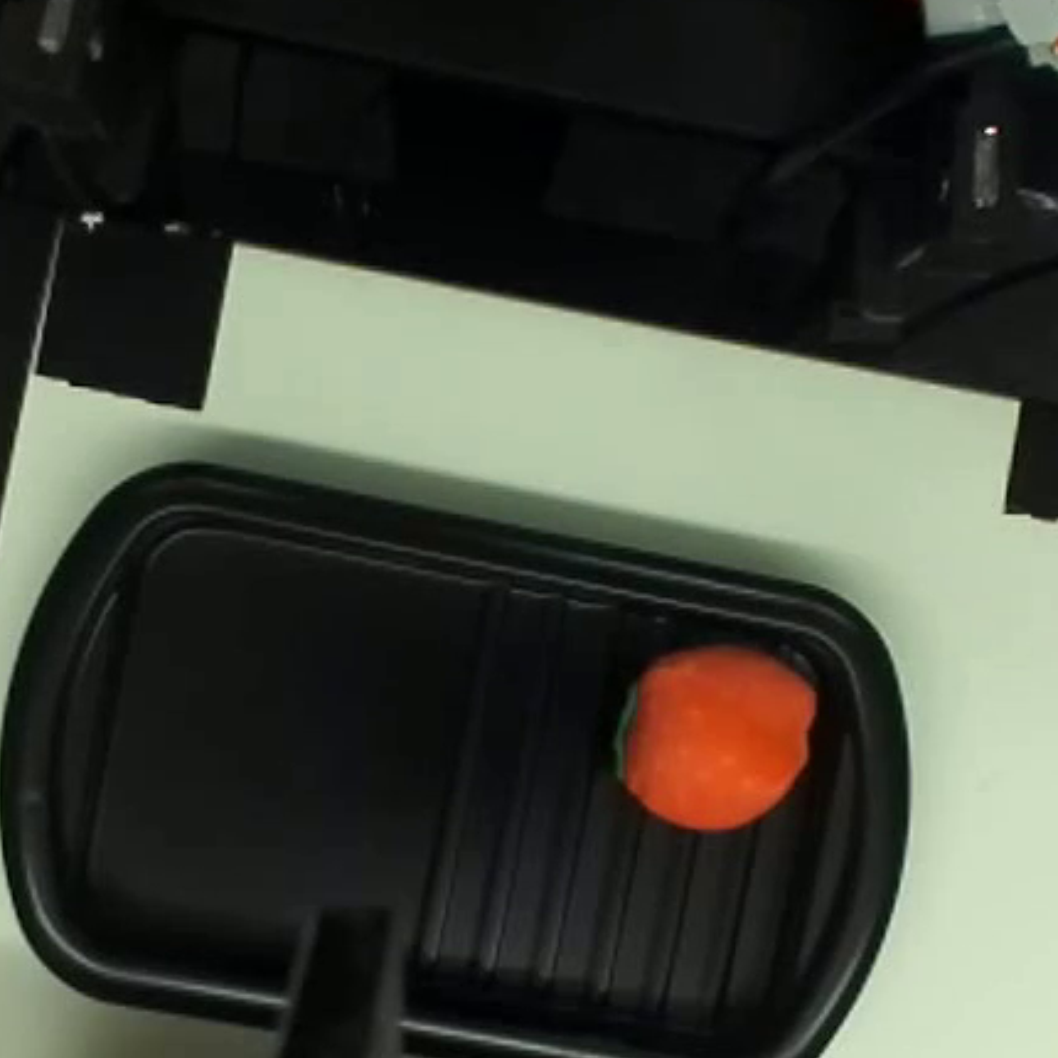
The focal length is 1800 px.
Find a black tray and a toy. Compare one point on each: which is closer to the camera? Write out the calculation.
Black tray: at (328, 665), depth ≈ 53.6 cm
Toy: at (722, 702), depth ≈ 48.7 cm
Depths: 48.7 < 53.6
Closer: toy
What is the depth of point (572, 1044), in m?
0.52
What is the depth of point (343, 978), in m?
0.14
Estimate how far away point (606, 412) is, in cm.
53.6
